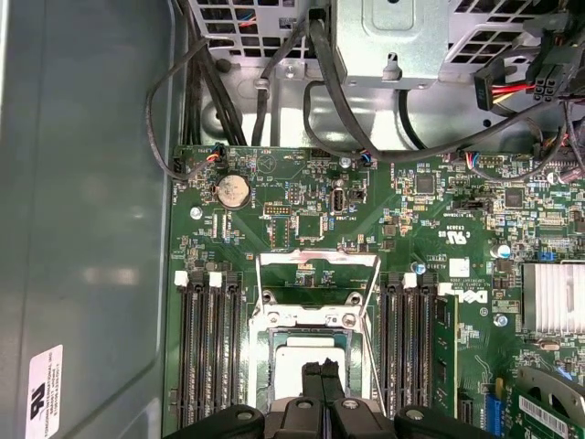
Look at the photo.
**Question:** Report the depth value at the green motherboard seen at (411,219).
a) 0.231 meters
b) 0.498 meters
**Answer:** a)

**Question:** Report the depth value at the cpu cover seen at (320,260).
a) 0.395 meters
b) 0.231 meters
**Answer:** b)

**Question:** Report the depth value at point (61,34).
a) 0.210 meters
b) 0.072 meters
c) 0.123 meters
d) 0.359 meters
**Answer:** c)

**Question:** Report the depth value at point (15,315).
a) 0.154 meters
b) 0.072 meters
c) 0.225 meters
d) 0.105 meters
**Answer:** d)

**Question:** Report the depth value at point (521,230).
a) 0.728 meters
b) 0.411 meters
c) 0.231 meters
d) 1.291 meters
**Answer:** c)

